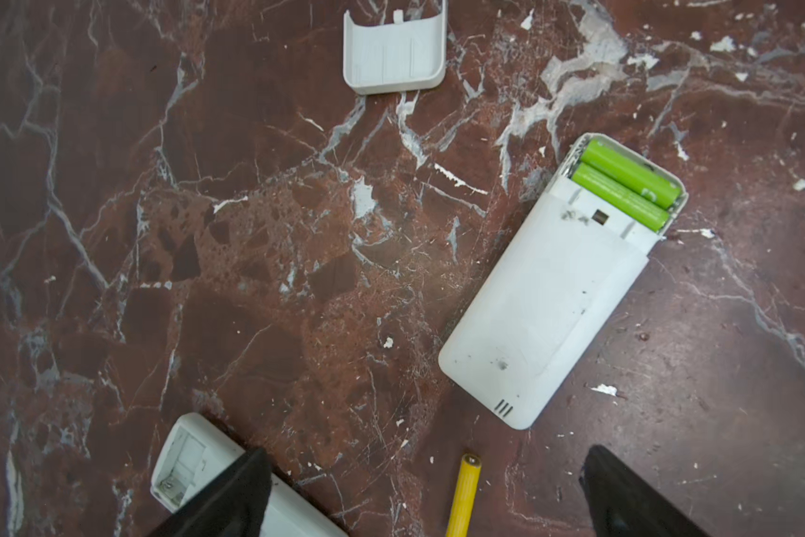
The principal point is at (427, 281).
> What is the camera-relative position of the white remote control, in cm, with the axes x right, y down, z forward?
(5.2, 1.4, 14.5)
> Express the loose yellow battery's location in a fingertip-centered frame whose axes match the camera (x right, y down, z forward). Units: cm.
(1.9, 5.4, 7.1)
